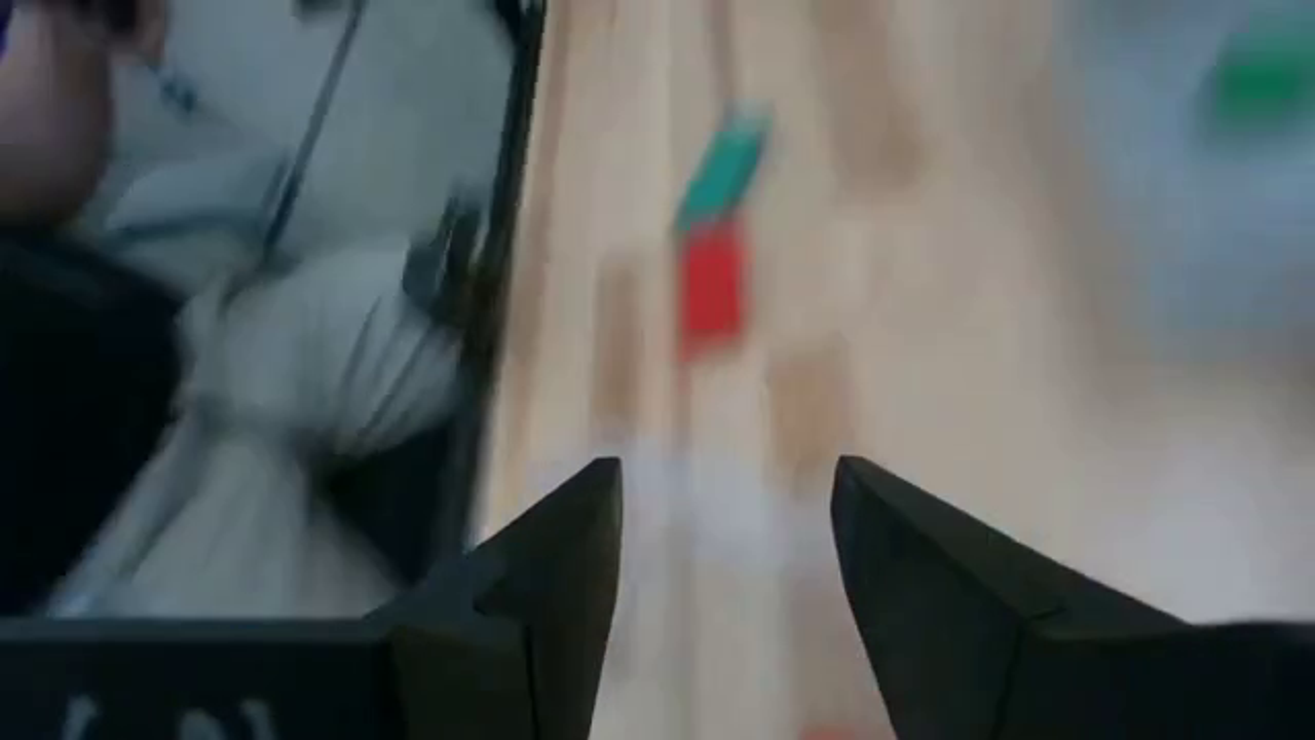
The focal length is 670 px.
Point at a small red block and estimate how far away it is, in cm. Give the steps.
Pixel: (714, 247)
Endpoints: (683, 288), (742, 288)
Span in the image = 742 - 683 = 59 px
True span: about 2.9 cm
Depth = focal length * true span / span in the image = 670 * 2.9 / 59 = 32.9 cm
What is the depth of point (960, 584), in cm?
6.7
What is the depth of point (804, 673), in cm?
23.2
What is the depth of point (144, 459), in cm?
51.6
